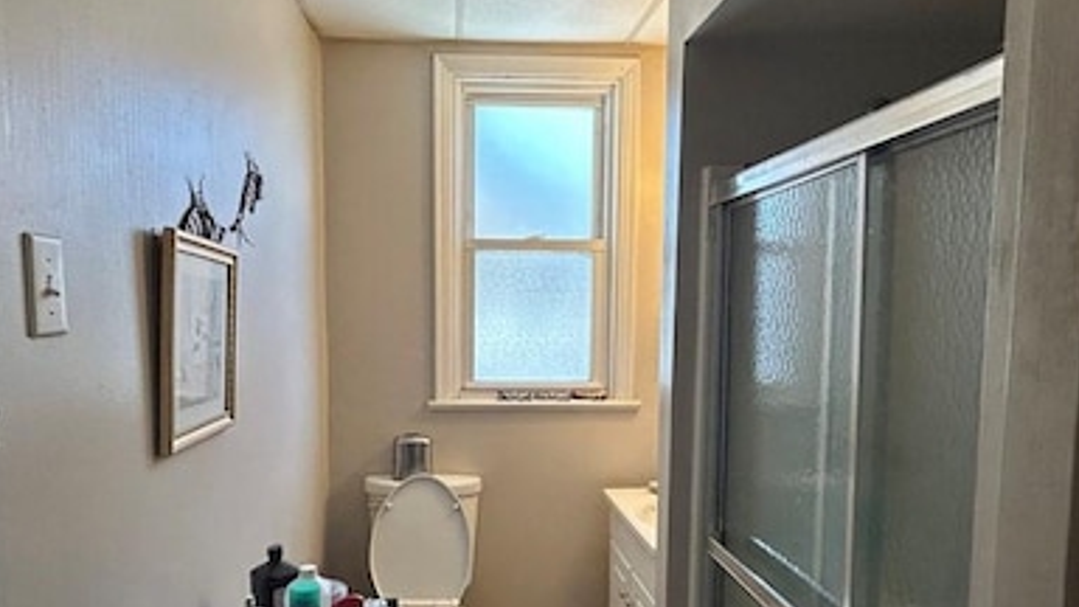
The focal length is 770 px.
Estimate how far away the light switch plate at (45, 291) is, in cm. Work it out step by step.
Edges: (42, 234), (48, 337)
Physical size ≈ 11.7 cm
Apparent size = sqrt((48 - 42)^2 + (337 - 234)^2) = 103 px
Distance from the camera = focal length * physical size / apparent size = 770 * 11.7 / 103 = 87.5 cm
